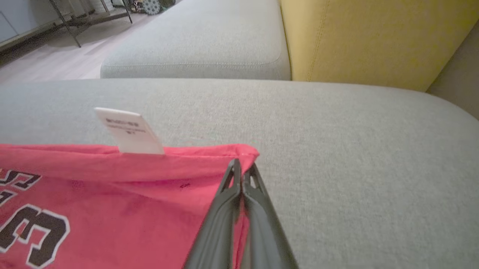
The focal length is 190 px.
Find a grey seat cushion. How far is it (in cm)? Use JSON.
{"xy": [215, 38], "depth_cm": 52.4}
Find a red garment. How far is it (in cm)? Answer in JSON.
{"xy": [103, 207], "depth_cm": 16.3}
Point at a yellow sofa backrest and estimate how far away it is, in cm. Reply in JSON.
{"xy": [373, 42], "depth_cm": 34.8}
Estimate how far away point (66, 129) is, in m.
0.247
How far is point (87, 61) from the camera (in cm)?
140.1
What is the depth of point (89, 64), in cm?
135.0
